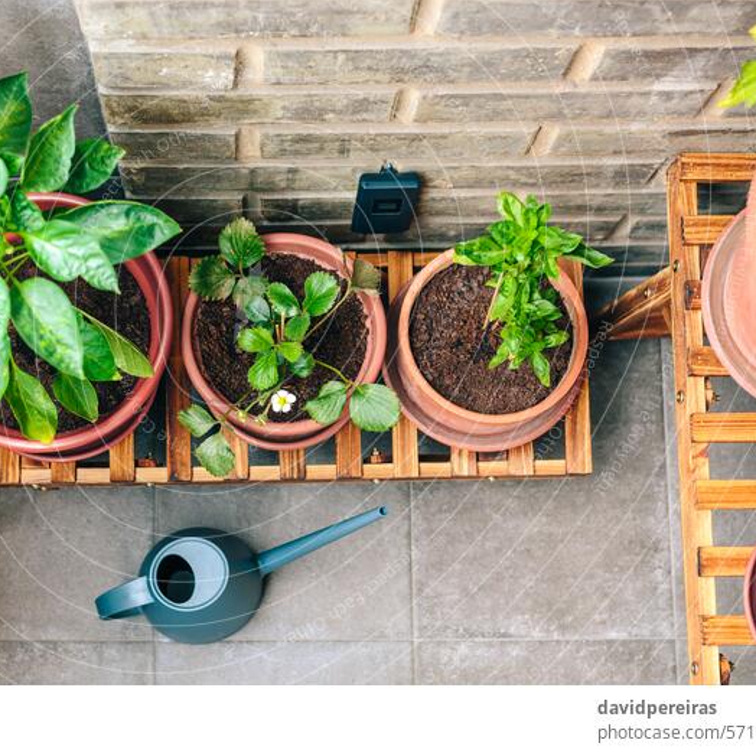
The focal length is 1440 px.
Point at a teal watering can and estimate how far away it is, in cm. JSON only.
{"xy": [211, 579], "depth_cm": 175.7}
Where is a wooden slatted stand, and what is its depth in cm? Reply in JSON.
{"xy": [286, 459], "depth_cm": 176.6}
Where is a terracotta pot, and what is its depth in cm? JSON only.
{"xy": [104, 424], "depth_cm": 162.7}
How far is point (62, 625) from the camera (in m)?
1.916
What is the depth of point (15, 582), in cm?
192.7
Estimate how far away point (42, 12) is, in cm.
152.6
